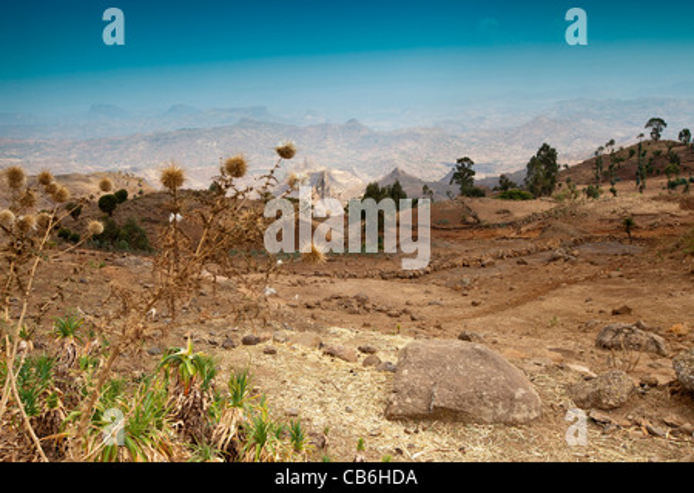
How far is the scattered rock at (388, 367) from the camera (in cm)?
591.4
